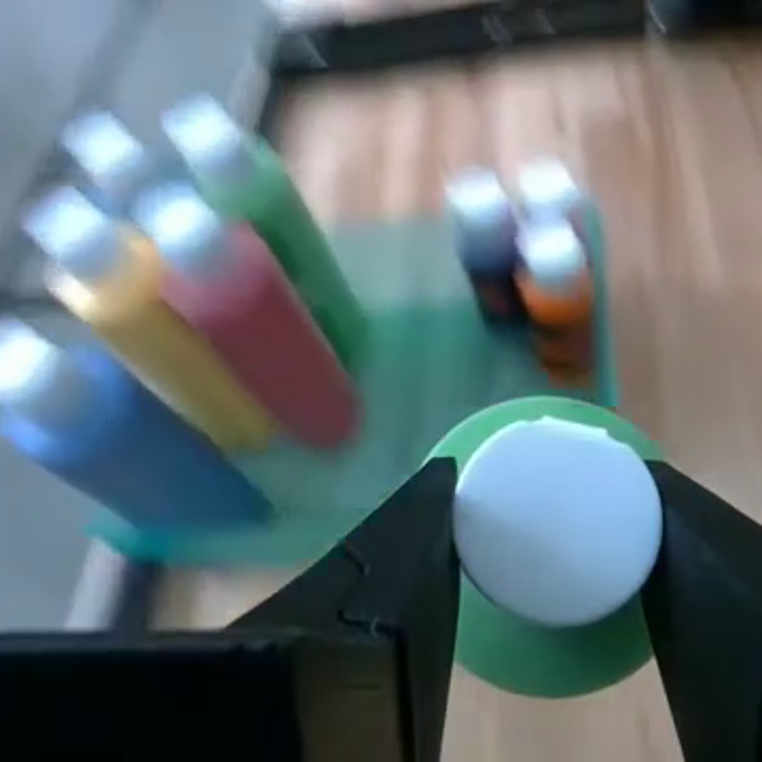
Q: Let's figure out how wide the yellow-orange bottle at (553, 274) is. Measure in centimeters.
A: 3
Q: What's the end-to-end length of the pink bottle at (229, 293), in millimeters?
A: 159
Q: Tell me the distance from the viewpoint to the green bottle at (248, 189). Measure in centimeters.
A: 31
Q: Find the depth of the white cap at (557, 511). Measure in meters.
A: 0.09
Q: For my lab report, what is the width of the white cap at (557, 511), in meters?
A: 0.03
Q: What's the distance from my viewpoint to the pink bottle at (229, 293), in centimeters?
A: 28
